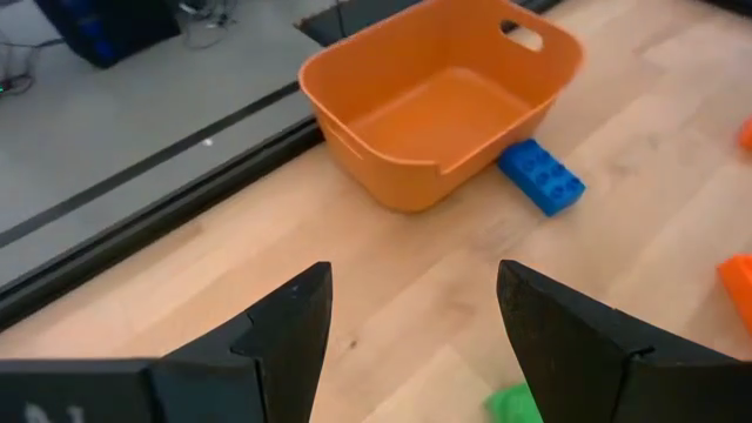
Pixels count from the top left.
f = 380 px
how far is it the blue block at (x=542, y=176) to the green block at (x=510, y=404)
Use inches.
Roughly 6.8 inches in a straight line.
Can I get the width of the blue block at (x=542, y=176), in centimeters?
It's about 3.6 centimeters across.
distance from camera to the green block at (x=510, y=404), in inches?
Depth: 8.1 inches.
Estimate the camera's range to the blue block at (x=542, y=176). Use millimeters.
Somewhere near 300 millimeters.
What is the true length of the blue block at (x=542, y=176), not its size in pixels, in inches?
Roughly 2.6 inches at its longest.
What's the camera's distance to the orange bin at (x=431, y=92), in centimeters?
I'd say 38.7 centimeters.
